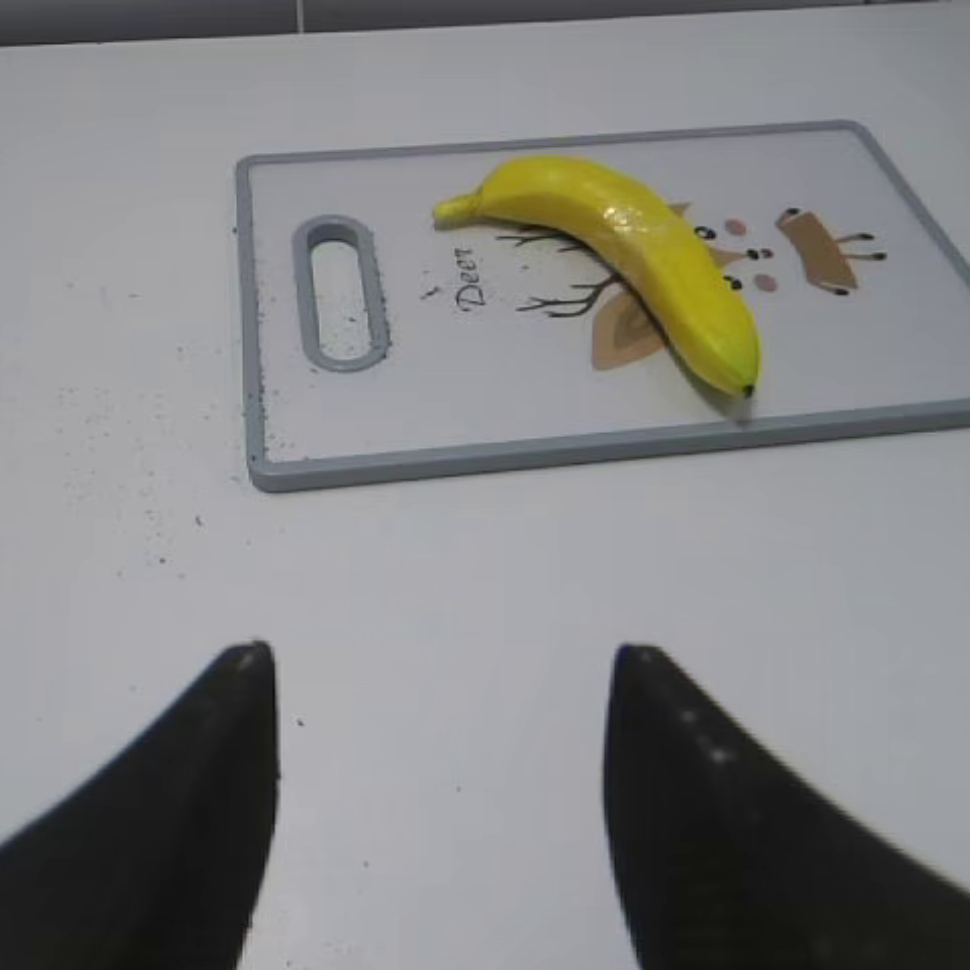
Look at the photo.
The board at <904, 344> lies to the gripper's right.
In the gripper's forward direction, the gap from the tips to the board at <904, 344> measures 13.9 in.
